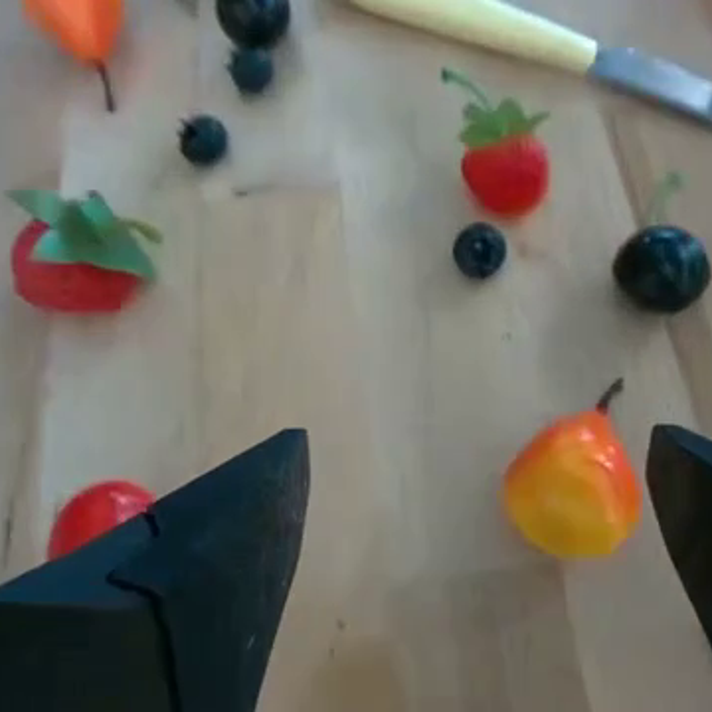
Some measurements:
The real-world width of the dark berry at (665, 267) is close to 23 mm.
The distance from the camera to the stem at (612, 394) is 175 mm.
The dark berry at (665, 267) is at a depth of 166 mm.
